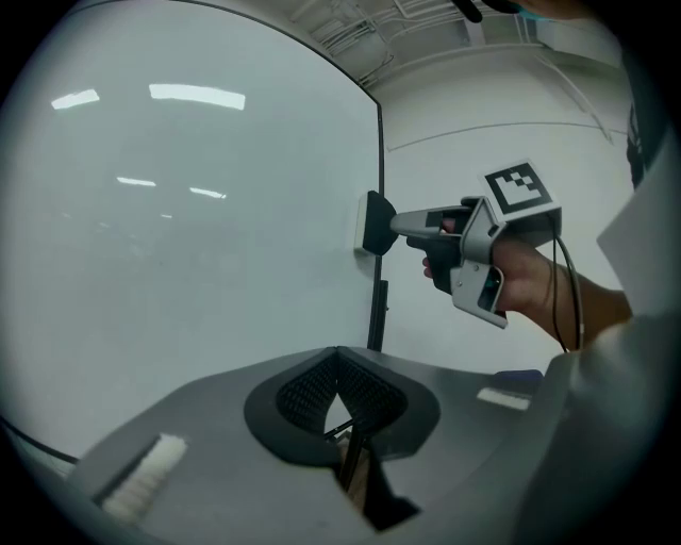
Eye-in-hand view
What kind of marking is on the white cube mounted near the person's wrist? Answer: A black-and-white square fiducial marker
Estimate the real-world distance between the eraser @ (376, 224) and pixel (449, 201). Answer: roughly 76.8 cm
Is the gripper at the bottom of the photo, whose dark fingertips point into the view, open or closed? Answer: Its fingertips meet at the front, so it is closed.
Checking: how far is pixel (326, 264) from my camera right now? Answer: roughly 24.2 cm
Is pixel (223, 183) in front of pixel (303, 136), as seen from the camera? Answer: yep
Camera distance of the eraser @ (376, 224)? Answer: roughly 27.0 cm
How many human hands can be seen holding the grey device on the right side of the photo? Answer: One hand
